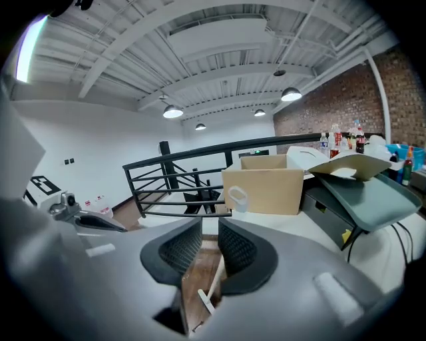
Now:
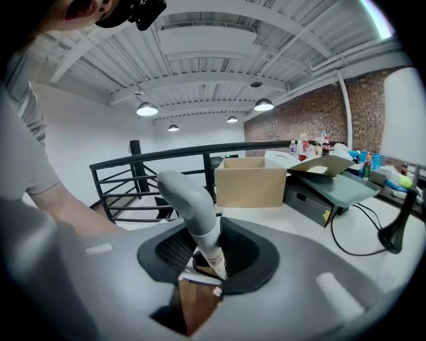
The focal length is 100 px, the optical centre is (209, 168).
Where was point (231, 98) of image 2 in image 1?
[256, 91]
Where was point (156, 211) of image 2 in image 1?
[185, 206]
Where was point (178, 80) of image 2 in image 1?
[198, 80]
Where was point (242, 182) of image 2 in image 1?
[252, 184]
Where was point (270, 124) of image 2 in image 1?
[301, 115]
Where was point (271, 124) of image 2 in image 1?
[302, 115]
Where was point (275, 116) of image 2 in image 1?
[306, 106]
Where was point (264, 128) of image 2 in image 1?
[295, 120]
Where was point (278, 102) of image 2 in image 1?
[306, 90]
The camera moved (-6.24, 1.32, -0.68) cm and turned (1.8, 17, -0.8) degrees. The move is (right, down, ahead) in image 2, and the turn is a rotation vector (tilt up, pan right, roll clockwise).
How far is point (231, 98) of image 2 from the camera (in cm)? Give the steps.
Match in image 1: (256, 91)
Lens distortion: too large to triangulate
Depth by eye ≈ 377.0 cm
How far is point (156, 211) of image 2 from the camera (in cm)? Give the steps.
Match in image 1: (185, 206)
Lens distortion: too large to triangulate
Depth by eye ≈ 222.8 cm
